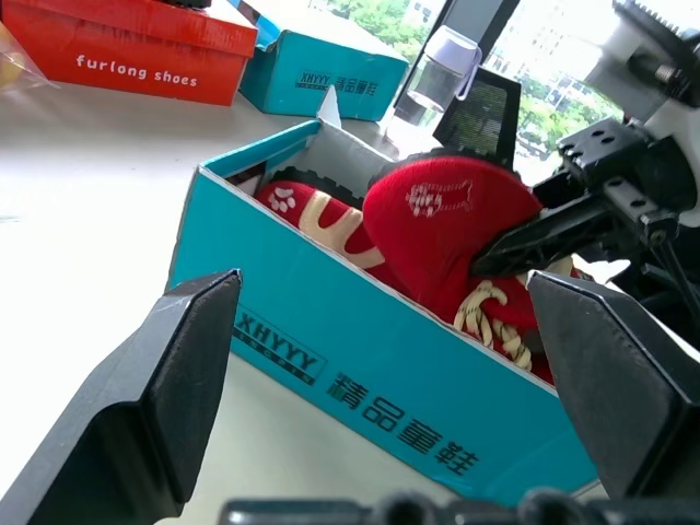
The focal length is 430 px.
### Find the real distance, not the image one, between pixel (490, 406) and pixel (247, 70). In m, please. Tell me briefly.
Just about 0.37 m.

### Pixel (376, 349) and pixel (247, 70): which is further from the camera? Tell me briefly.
Probably pixel (247, 70).

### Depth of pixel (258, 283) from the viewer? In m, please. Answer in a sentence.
I'd estimate 0.17 m.

